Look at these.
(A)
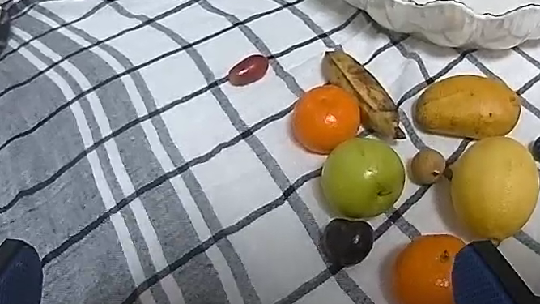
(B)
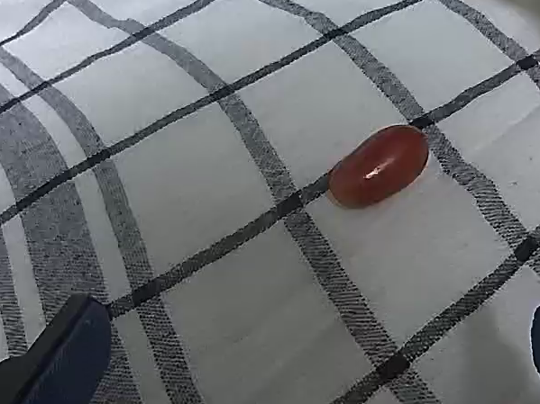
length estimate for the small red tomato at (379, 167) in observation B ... 4 cm
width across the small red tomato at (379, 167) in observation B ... 2 cm
